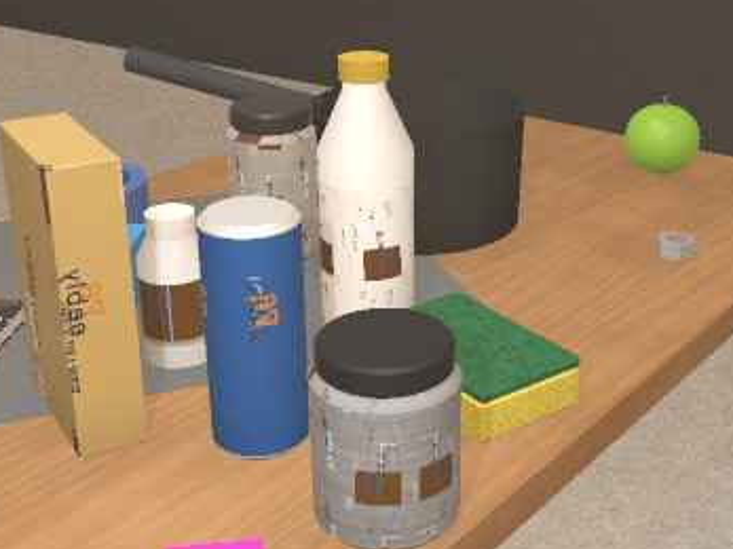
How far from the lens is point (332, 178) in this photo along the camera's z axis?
699mm

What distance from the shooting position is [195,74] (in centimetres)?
96.5

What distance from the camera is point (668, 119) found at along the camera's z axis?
1.016 m

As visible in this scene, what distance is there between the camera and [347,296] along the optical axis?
2.380 feet

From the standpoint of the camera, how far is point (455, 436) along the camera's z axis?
0.552 meters

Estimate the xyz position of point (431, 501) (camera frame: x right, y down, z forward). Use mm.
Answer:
(31, 105, 551)

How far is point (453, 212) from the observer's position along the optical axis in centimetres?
87.6

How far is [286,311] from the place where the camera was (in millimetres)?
605

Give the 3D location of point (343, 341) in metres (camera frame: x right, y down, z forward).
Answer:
(-0.010, 0.030, 0.546)

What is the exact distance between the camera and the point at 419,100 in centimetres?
100.6

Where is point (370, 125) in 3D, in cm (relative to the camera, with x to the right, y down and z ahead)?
(0.3, -8.7, 68.8)

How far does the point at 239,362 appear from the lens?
610 millimetres
